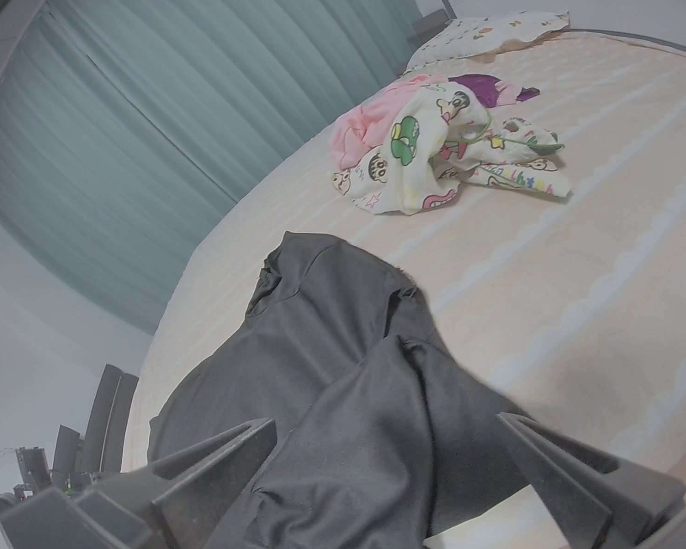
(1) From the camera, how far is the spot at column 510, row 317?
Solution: About 13.3 centimetres.
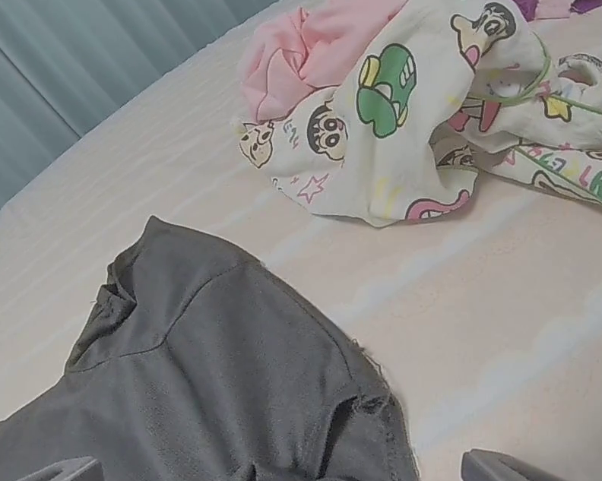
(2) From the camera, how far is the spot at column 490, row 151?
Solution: About 21.3 centimetres.
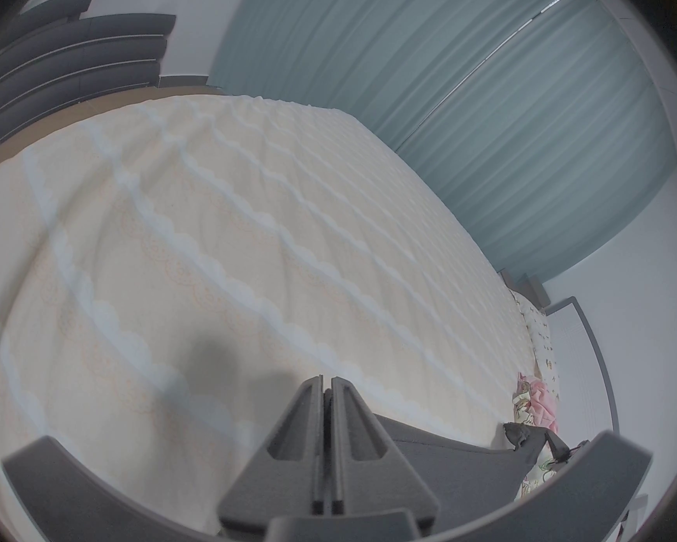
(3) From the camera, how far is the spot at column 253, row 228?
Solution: About 17.9 centimetres.
